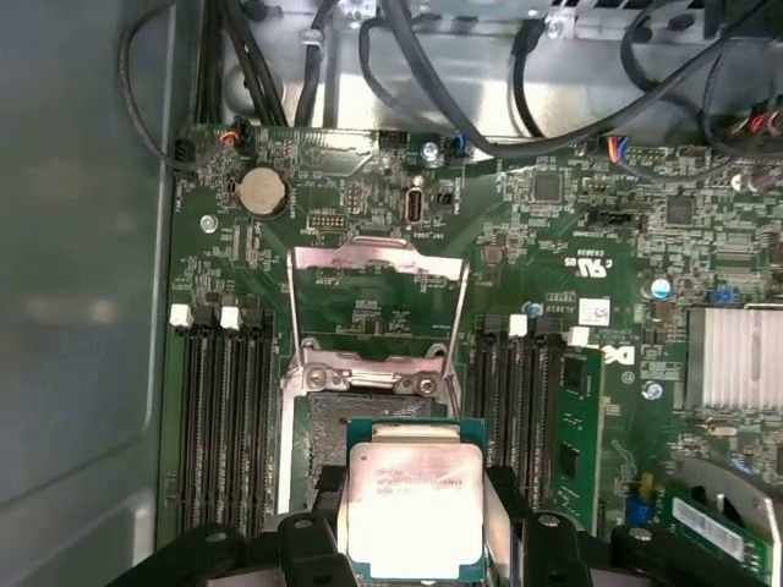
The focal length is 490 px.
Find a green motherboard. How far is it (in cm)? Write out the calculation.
Location: (560, 241)
Opposite edges: (168, 336), (688, 336)
Apparent size = 688 - 168 = 520 px
Actual size ~ 22.4 cm
Depth = focal length * actual size / apparent size = 490 * 22.4 / 520 = 21.1 cm
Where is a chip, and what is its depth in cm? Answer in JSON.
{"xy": [678, 207], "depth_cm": 20.9}
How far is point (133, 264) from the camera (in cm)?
18.8
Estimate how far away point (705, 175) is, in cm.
20.5
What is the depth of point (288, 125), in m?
0.226
